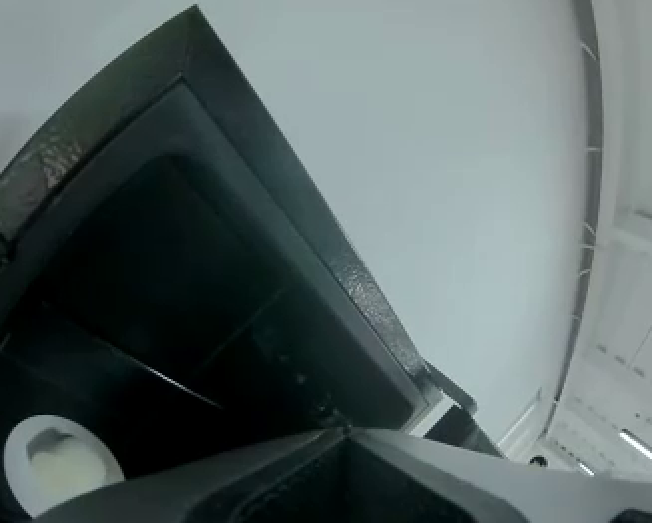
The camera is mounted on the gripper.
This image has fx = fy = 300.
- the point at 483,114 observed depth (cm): 78.4
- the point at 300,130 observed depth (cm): 56.4
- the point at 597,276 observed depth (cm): 180.2
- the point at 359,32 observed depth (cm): 54.1
